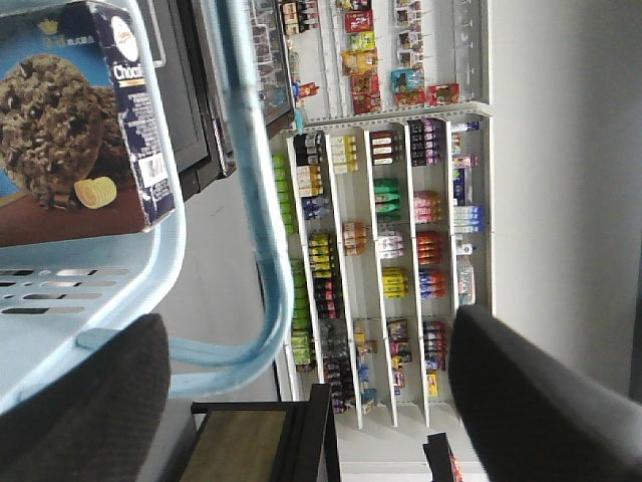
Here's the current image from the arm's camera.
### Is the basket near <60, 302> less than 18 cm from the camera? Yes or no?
no

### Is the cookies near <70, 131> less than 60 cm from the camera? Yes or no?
yes

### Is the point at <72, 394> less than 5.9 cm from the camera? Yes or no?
no

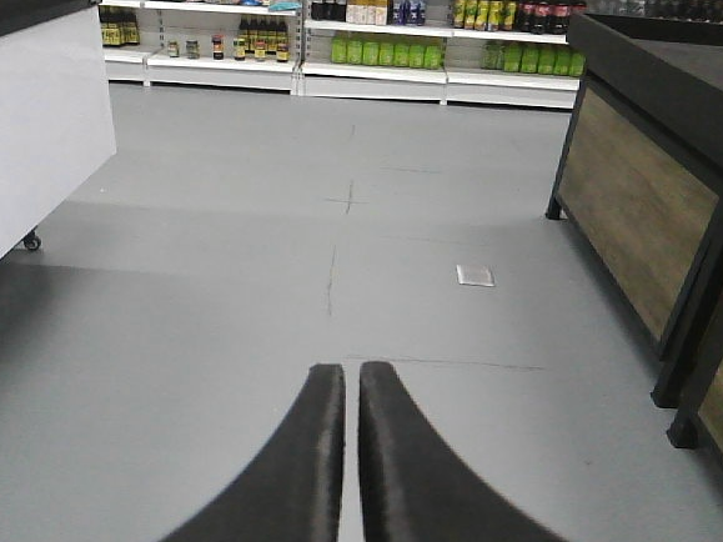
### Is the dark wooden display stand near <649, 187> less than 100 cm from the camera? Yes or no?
no

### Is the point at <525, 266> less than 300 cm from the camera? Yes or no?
yes

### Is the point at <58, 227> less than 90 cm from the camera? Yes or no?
no

